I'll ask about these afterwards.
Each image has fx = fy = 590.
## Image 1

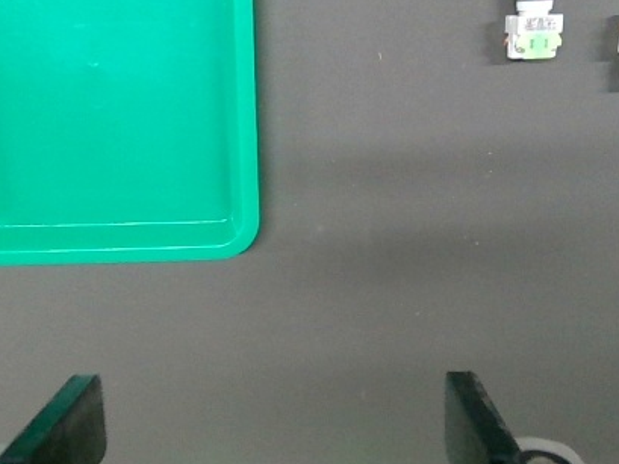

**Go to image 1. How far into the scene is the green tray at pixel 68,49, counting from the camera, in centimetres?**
46.5cm

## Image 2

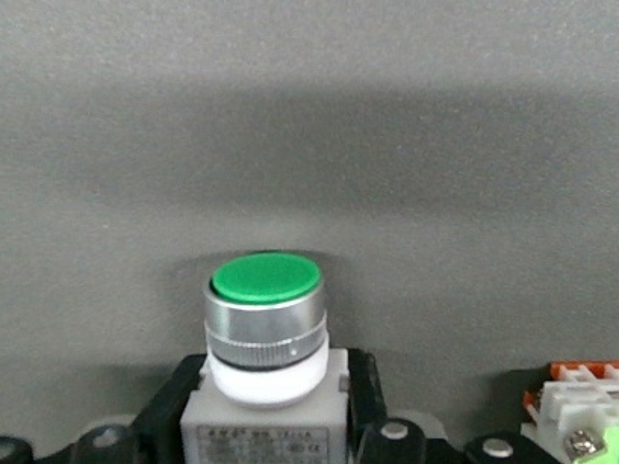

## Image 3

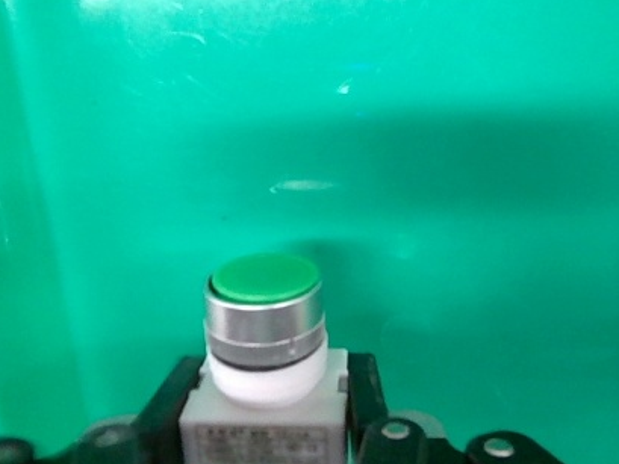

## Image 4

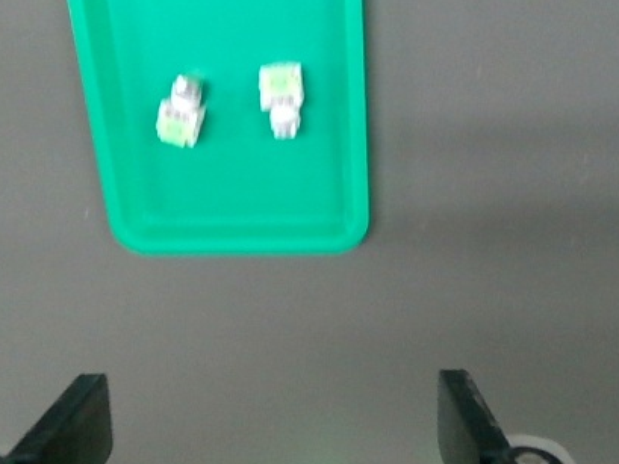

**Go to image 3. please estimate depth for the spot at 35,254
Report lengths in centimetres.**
18.2cm

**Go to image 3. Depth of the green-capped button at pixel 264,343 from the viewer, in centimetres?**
13.0cm

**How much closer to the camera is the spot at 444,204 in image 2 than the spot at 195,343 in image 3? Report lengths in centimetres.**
4.2cm

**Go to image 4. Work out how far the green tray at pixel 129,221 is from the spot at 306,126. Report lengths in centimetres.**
20.9cm

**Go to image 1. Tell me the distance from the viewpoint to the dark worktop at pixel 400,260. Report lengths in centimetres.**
55.2cm

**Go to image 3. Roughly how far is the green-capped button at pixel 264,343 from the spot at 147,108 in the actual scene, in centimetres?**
8.1cm

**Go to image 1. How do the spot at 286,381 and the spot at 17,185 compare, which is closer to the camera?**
The spot at 17,185

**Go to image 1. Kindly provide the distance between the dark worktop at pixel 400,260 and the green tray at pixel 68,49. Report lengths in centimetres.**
34.1cm

